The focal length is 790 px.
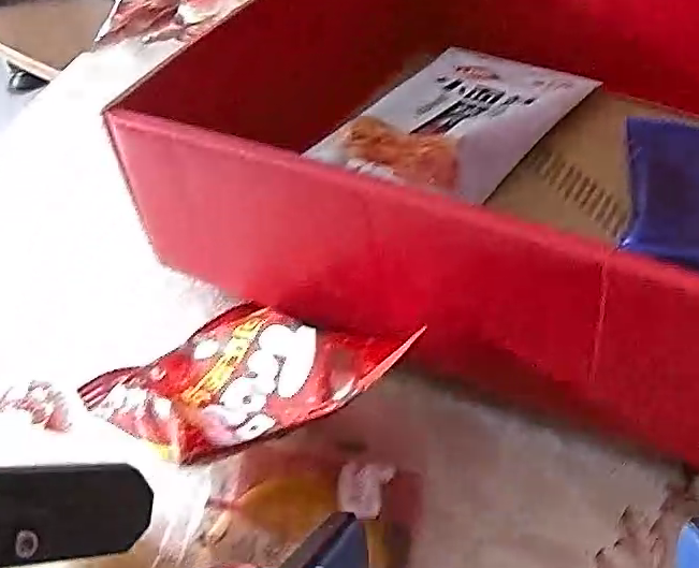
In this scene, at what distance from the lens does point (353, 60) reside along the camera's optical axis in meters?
0.349

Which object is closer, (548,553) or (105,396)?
(548,553)

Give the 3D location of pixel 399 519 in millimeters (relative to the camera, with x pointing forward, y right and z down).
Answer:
(230, 14, 69)

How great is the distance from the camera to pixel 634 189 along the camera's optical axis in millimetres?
280

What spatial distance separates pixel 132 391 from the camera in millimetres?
241

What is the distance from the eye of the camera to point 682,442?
20.8 centimetres

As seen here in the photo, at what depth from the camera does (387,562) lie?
0.727 ft

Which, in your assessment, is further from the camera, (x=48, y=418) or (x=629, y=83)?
(x=629, y=83)

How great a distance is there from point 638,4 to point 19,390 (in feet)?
0.956

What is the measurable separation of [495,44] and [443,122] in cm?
8.6

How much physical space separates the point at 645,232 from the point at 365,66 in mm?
157

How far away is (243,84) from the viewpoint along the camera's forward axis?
298 millimetres

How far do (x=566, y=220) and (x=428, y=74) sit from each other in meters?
0.094

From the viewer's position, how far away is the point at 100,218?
336mm

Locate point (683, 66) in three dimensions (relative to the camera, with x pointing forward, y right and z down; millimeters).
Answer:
(316, 140, -97)

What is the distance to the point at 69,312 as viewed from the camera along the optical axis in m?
0.305

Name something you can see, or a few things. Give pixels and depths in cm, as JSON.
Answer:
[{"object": "red box", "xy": [600, 300], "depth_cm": 18.4}, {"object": "red packet", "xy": [246, 386], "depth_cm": 23.0}, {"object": "white noodle-snack packet", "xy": [455, 128], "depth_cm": 29.2}]

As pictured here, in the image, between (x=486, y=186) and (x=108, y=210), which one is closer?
(x=486, y=186)
